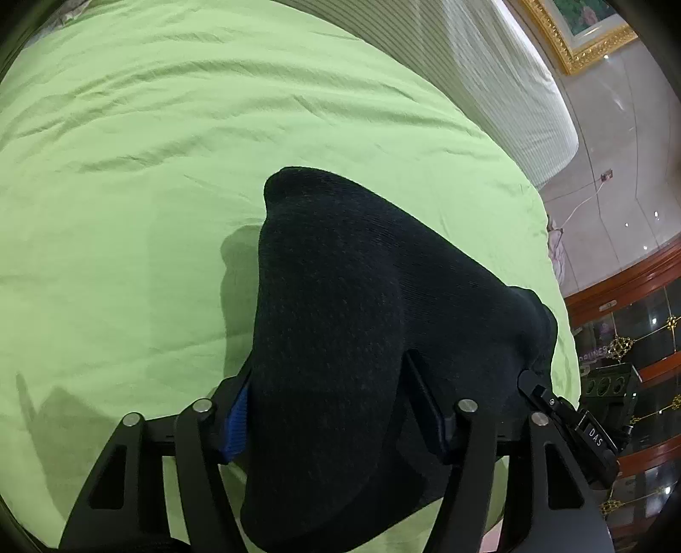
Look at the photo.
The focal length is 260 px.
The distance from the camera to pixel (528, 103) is 41.8 centimetres.
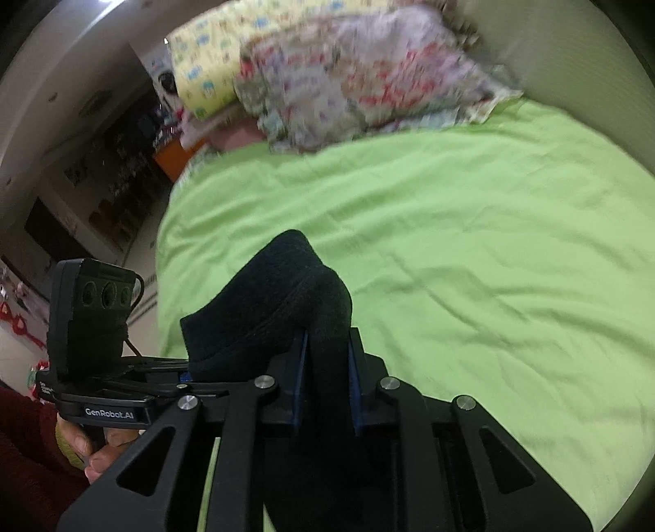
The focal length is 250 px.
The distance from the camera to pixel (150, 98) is 223.9 centimetres.
